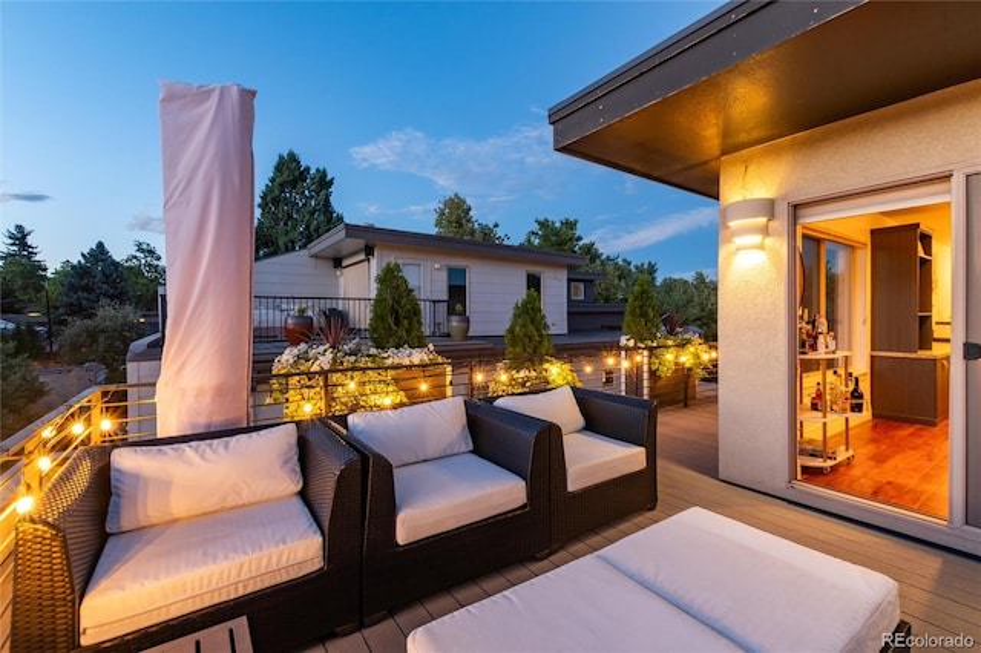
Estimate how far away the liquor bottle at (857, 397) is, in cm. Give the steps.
Endpoints: (856, 376), (857, 413)
Real size ~ 34.1 cm
Size in the image = sqrt((857 - 856)**2 + (413 - 376)**2) = 37 px
Focal length ~ 430 px
Depth = focal length * real size / size in the image = 430 * 34.1 / 37 = 396.3 cm
